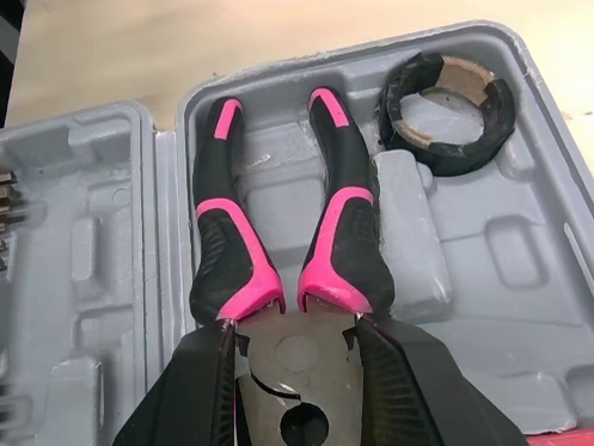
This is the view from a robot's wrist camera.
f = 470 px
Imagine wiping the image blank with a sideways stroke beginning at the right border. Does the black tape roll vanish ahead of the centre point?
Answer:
yes
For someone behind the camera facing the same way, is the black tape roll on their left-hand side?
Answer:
no
